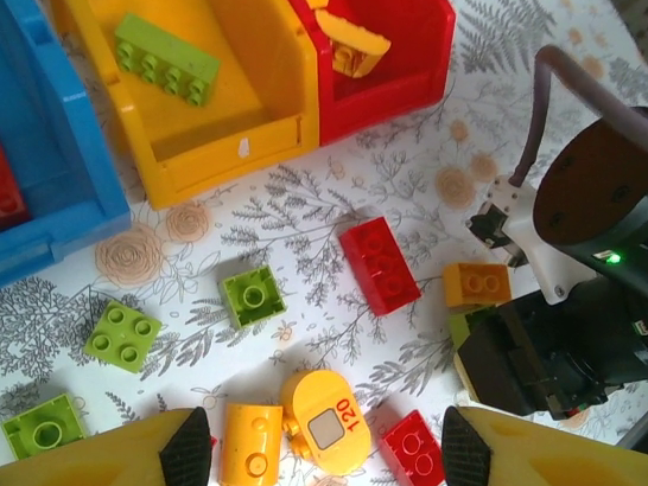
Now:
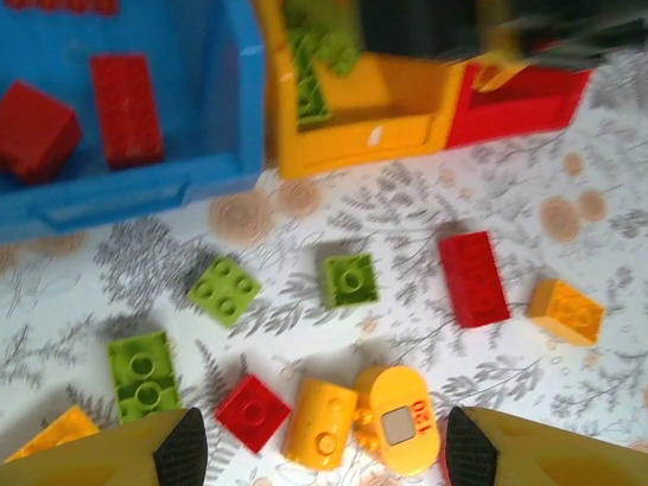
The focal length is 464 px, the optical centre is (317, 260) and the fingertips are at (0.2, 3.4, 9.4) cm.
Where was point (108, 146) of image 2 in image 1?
out of view
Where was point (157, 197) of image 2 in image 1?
[23, 260]
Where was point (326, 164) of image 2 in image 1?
[202, 184]
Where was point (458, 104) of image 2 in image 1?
[320, 101]
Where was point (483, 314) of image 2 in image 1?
[393, 299]
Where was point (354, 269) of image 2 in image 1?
[255, 284]
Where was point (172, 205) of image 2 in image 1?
[46, 263]
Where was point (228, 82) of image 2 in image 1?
[64, 129]
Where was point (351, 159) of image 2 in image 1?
[227, 174]
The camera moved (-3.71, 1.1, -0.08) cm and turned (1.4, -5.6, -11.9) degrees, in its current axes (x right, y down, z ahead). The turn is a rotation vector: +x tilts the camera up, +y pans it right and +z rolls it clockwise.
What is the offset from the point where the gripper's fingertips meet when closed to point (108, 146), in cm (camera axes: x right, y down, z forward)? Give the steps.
In image 1: out of view, so can't triangulate
Estimated depth ≈ 25.5 cm
Right of the camera = (x - centre x) * depth / focal length = (108 - 317) * 25.5 / 464 = -11.5 cm
Down from the camera = (y - centre y) * depth / focal length = (146 - 260) * 25.5 / 464 = -6.3 cm
From the fingertips = (right, down, depth) - fingertips = (-11.5, -6.3, 25.5) - (0.2, 3.4, 9.4) = (-11.7, -9.7, 16.1) cm
Between the fingers? no
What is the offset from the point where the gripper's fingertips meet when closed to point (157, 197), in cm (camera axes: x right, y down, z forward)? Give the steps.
In image 1: (23, 260)
Lens distortion: small
With the camera's turn undone = (23, 260) rotated by (-1.4, 5.6, 11.9) degrees = (88, 218)
Disparity in x = 88 - 157 = -69 px
Pixels from centre = 88 - 317 = -229 px
Depth = (focal length * move right - pixels from centre * move ahead) / disparity = (464 * (-3.71) - (-229) * (-0.08)) / (-69) = (-1721.44 - 18.32) / (-69) = -1739.76 / (-69) = 25.2 cm
Right of the camera = (x - centre x) * depth / focal length = (157 - 317) * 25.2 / 464 = -8.7 cm
Down from the camera = (y - centre y) * depth / focal length = (197 - 260) * 25.2 / 464 = -3.4 cm
From the fingertips = (right, down, depth) - fingertips = (-8.7, -3.4, 25.2) - (0.2, 3.4, 9.4) = (-8.9, -6.8, 15.8) cm
Between the fingers? no
